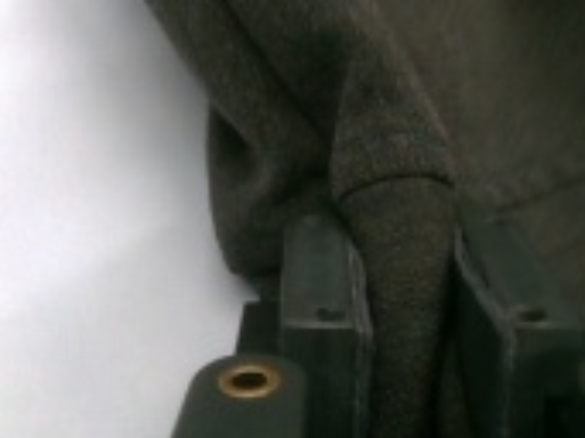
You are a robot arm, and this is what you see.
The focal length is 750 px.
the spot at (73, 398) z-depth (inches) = 4.5
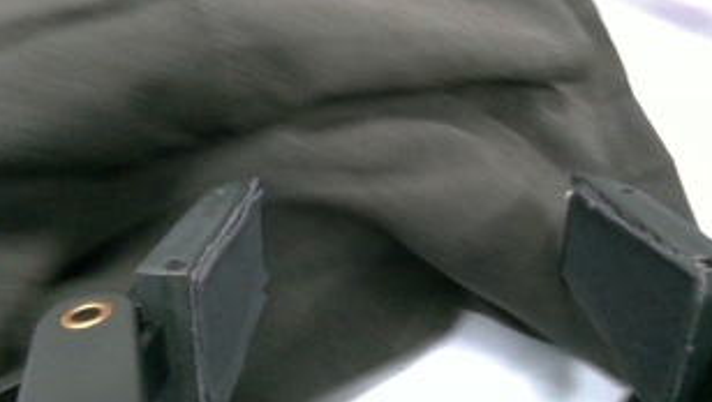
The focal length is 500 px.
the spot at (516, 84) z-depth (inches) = 5.2
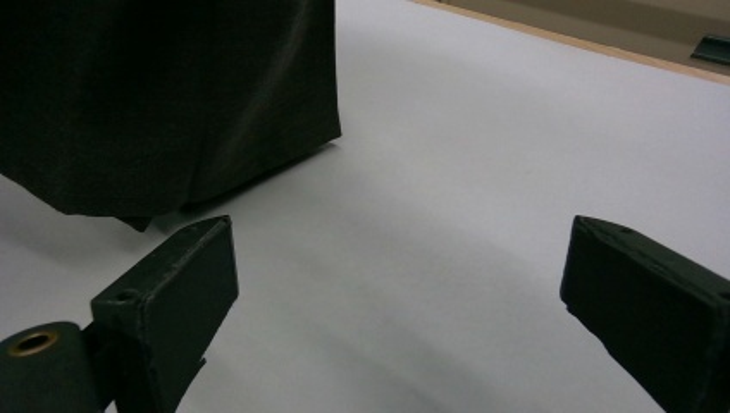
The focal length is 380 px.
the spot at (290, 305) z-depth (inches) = 5.6
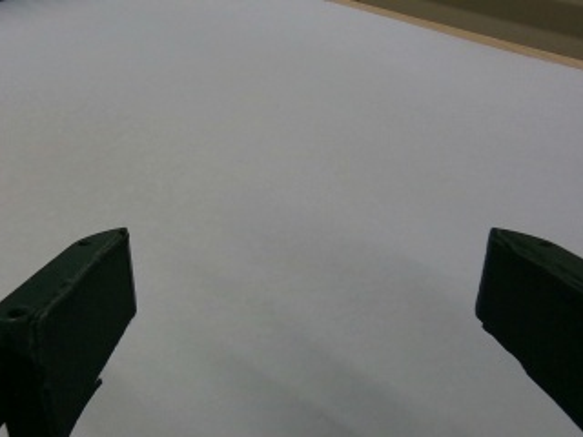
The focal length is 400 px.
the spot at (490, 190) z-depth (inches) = 8.4
